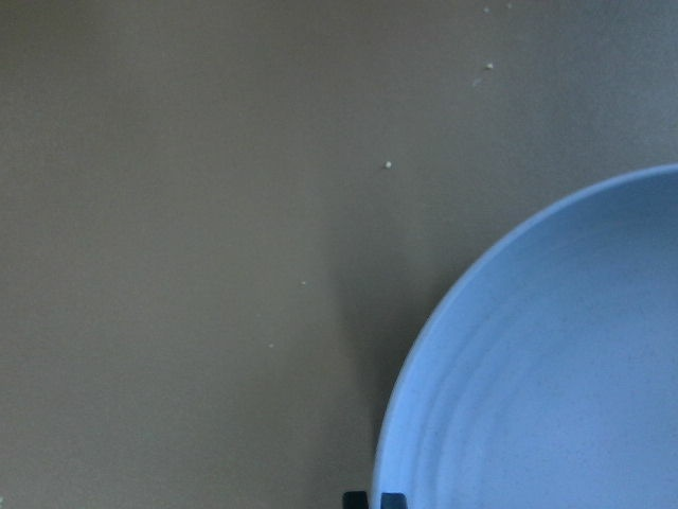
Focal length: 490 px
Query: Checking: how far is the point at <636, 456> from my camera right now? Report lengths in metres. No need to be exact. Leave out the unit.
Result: 0.20
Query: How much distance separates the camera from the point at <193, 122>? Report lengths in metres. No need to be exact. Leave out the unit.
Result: 0.21
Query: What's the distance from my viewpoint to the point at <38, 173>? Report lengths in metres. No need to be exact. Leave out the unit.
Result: 0.20
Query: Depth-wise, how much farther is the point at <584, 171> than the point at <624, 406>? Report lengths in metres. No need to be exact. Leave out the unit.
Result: 0.05
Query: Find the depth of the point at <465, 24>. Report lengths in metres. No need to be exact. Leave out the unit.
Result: 0.23
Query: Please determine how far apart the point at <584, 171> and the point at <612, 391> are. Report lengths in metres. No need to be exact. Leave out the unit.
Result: 0.11
